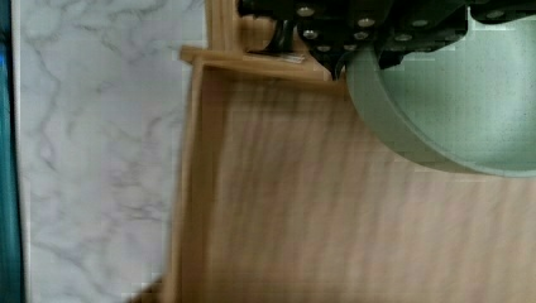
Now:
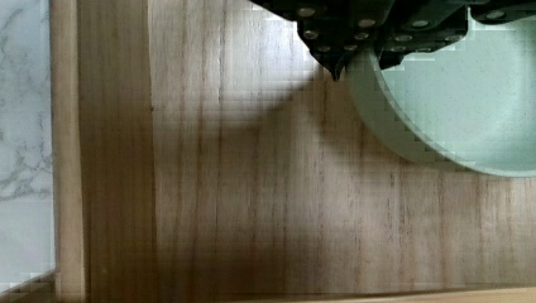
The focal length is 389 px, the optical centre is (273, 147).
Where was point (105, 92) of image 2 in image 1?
[188, 217]
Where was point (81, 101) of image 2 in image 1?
[176, 231]
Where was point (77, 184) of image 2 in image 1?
[169, 263]
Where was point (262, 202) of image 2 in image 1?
[258, 264]
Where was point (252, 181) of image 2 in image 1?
[255, 251]
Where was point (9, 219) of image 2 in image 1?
[134, 228]
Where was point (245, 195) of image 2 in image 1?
[250, 258]
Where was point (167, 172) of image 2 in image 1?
[214, 235]
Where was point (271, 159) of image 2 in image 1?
[267, 243]
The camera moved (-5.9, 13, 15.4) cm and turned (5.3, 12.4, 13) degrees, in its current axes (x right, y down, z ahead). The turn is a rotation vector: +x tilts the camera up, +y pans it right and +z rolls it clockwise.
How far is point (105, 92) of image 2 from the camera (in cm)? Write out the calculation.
Match in image 1: (188, 217)
Lens distortion: small
With the camera's turn undone = (188, 217) rotated by (-5.3, -12.4, -13) degrees = (116, 290)
Shift in y = 290 - 92 = 198 px
Pixels from centre = 290 - 147 = 143 px
Depth = (focal length * move down - pixels from centre * move ahead) / shift = (389 * 13 - 143 * 15.4) / 198 = (5057 - 2202.2) / 198 = 2854.8 / 198 = 14.4 cm
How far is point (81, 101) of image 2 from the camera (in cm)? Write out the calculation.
Match in image 1: (176, 231)
Lens distortion: small
With the camera's turn undone = (176, 231) rotated by (-5.3, -12.4, -13) degrees = (105, 310)
Shift in y = 310 - 101 = 209 px
Pixels from centre = 310 - 147 = 163 px
Depth = (focal length * move down - pixels from centre * move ahead) / shift = (389 * 13 - 163 * 15.4) / 209 = (5057 - 2510.2) / 209 = 2546.8 / 209 = 12.2 cm
